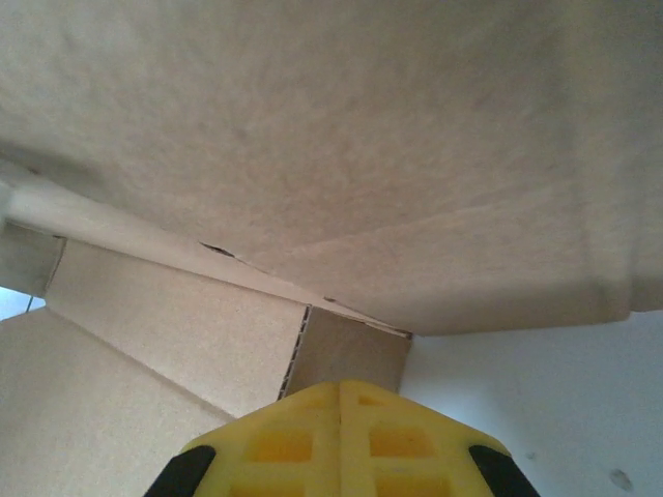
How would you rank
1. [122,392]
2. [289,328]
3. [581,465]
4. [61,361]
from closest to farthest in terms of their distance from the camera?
[581,465] < [289,328] < [122,392] < [61,361]

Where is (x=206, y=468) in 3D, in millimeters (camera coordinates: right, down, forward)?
(-18, 31, 59)

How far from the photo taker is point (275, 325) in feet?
0.53

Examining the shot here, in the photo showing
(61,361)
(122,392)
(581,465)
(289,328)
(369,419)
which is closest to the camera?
(369,419)

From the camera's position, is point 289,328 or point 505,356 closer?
point 505,356

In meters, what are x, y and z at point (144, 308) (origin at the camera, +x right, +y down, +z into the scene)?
(-0.099, 0.029, 0.217)

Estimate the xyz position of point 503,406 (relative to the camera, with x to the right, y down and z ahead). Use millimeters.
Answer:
(46, 41, 108)

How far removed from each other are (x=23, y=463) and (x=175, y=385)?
0.14 metres

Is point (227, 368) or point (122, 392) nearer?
point (227, 368)

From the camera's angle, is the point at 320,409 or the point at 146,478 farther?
the point at 146,478

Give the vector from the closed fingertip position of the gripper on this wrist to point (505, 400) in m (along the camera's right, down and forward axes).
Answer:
(0.044, 0.005, 0.016)

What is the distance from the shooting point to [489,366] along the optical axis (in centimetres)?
11.3

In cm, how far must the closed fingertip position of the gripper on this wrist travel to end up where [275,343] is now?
7.0

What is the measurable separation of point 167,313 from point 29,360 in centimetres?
14.9

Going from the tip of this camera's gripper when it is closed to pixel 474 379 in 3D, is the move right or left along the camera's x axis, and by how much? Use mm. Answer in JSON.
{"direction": "right", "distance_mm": 38}

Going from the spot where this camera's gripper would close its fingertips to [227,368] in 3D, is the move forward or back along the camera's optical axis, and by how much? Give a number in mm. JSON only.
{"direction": "forward", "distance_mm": 76}

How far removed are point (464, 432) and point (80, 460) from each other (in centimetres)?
22.2

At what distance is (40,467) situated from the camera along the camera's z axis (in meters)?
0.23

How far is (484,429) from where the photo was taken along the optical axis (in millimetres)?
110

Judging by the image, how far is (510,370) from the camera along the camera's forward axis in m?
0.11

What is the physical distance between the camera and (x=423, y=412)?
73 millimetres

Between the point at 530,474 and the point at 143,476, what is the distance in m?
0.16

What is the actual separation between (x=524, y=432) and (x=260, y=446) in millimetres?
72

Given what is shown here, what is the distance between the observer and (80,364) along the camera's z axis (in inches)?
9.33

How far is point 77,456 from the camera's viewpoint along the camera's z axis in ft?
0.69

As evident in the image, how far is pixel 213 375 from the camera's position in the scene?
0.567 feet

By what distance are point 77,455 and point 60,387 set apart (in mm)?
48
